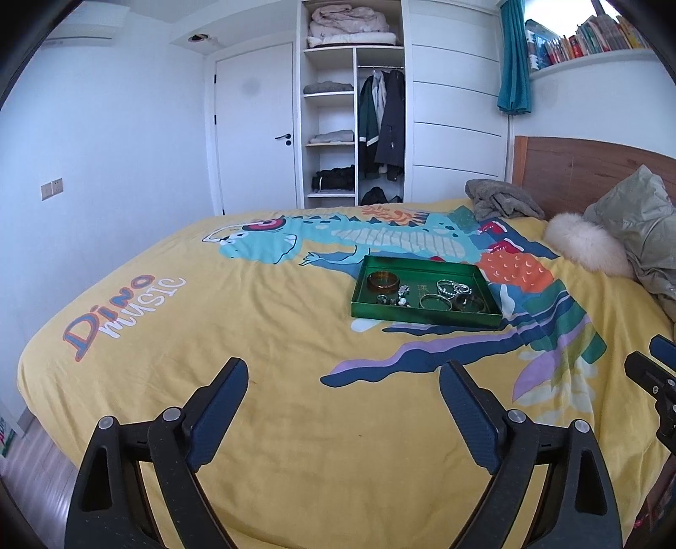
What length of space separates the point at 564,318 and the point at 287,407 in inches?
21.40

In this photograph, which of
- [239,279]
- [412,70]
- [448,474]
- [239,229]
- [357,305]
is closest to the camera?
[448,474]

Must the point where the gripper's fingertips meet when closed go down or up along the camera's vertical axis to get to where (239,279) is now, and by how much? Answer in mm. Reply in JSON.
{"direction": "up", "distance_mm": 55}

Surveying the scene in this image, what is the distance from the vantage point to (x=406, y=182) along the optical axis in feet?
5.30

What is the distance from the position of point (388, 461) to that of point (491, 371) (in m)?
0.23

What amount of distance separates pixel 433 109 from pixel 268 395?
5.860ft

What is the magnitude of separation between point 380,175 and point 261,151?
3.802 ft

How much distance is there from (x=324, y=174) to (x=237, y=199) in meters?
1.10

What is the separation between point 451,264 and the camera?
0.63m

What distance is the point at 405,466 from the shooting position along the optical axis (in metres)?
0.25

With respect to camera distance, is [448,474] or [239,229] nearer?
[448,474]

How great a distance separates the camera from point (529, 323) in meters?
0.43

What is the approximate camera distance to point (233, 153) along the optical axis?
2155mm

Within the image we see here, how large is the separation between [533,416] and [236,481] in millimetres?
404

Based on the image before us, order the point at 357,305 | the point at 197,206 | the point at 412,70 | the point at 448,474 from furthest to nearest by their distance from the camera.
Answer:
the point at 197,206, the point at 412,70, the point at 357,305, the point at 448,474

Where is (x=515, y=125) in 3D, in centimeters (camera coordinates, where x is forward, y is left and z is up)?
(121.0, -115.7, 109.6)

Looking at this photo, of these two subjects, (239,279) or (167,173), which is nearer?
(239,279)

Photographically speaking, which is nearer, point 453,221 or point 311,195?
point 453,221

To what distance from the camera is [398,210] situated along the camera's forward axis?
49.27 inches

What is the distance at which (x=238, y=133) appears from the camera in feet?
6.70

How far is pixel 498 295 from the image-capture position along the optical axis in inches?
20.38

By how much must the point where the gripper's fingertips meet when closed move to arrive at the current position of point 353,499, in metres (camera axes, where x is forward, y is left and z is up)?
(0.085, -0.011, -0.198)

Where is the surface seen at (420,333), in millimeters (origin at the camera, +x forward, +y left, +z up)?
(453, -138, -83)

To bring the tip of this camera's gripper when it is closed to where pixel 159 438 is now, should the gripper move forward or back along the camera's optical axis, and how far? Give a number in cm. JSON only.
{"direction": "back", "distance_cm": 7.6}

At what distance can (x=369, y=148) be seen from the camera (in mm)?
1611

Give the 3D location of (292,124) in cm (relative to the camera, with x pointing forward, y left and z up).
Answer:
(197.2, 46.0, 146.0)

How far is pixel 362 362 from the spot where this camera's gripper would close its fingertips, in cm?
28.0
